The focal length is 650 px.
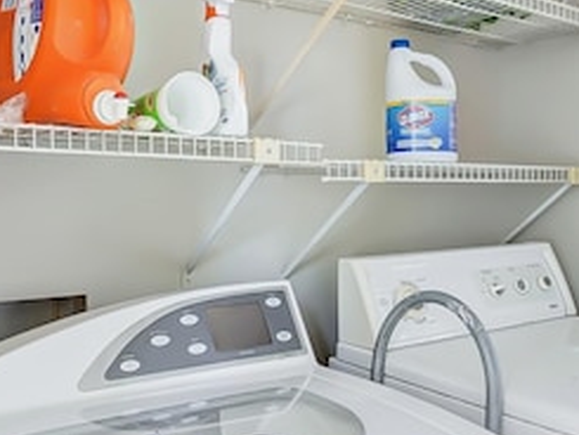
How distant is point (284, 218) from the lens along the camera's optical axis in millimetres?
1999

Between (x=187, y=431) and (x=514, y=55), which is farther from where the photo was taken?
(x=514, y=55)

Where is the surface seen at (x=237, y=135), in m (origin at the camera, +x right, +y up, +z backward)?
(-0.11, 0.18, -1.45)

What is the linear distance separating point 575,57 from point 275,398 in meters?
1.60

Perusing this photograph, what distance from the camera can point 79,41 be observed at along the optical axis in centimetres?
125

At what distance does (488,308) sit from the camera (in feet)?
6.29

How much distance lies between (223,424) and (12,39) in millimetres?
886

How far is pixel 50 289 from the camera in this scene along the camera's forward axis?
161 centimetres

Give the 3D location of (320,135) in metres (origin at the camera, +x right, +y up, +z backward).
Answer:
(0.10, 0.26, -2.10)

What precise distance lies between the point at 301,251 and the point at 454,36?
1044 millimetres

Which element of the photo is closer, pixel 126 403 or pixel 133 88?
pixel 126 403

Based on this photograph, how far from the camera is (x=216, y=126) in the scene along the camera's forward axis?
1404 millimetres

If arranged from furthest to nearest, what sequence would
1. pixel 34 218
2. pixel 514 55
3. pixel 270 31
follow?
pixel 514 55 > pixel 270 31 > pixel 34 218

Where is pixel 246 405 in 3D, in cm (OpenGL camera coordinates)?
(-9, -40, -142)

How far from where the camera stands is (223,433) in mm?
1346

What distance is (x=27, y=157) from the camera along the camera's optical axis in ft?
5.18

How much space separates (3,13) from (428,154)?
3.59 feet

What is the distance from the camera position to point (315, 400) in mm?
1411

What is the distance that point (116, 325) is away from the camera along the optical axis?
142 cm

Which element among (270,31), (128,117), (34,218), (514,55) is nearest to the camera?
(128,117)

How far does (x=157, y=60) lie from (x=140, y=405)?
0.90m

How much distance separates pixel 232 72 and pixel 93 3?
0.34 meters

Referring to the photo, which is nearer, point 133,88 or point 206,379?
point 206,379
